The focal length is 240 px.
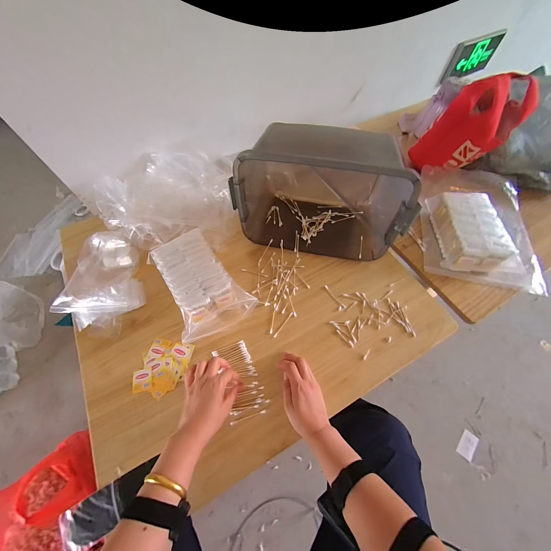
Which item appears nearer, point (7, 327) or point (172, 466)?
point (172, 466)

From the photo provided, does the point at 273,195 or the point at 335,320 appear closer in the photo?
the point at 335,320

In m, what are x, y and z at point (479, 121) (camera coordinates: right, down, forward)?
(0.537, -0.406, 0.622)

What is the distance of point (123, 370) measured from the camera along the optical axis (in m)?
0.511

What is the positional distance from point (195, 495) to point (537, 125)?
1.262 meters

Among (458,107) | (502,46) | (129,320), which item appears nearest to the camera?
(129,320)

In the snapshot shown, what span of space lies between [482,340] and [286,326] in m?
1.040

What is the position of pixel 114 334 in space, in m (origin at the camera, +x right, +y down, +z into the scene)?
(-0.373, 0.136, 0.546)

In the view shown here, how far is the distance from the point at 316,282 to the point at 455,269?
0.362m

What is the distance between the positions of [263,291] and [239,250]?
0.442 ft

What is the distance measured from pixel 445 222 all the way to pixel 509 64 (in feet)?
4.744

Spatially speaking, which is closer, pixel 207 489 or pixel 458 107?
pixel 207 489

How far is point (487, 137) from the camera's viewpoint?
0.635 m

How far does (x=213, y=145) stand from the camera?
75.7cm

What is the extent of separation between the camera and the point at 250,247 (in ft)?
2.088

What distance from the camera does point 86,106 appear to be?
1.857ft

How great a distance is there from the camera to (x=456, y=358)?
39.90 inches

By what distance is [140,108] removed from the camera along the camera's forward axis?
632 millimetres

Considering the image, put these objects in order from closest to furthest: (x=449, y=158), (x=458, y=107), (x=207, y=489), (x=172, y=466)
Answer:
(x=172, y=466) < (x=207, y=489) < (x=458, y=107) < (x=449, y=158)

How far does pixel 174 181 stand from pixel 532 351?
1642 millimetres

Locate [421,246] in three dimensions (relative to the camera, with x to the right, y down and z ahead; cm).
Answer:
(39.9, -7.8, 64.8)

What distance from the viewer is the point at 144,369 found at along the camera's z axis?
50.8 centimetres

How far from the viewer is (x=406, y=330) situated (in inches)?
21.12
